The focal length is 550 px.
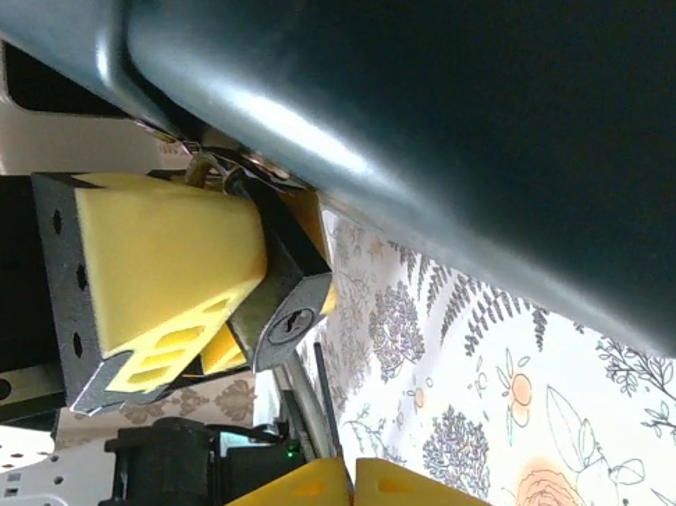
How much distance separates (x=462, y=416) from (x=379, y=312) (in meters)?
0.105

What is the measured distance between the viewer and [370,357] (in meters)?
0.318

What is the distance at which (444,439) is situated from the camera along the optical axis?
0.225m

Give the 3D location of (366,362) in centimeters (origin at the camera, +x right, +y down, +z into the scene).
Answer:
(1.7, 6.6, 32.4)

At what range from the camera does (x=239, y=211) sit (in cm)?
10.5

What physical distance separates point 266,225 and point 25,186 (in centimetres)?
8.1

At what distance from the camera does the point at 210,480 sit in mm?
404

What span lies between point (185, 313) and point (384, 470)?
0.049 m

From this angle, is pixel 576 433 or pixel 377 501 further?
pixel 576 433

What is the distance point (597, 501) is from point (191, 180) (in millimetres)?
133

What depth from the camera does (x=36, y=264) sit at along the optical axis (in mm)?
148

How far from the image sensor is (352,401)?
1.138 ft

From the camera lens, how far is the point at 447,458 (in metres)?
0.222

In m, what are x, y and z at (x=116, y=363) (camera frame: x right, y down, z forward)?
(-0.046, 0.023, 0.112)

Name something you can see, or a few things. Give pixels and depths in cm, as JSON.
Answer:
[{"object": "padlock", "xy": [288, 313], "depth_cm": 11.4}]

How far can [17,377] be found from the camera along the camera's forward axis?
0.480 ft

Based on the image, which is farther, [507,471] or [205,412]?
[205,412]

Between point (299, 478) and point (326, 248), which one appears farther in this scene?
point (326, 248)
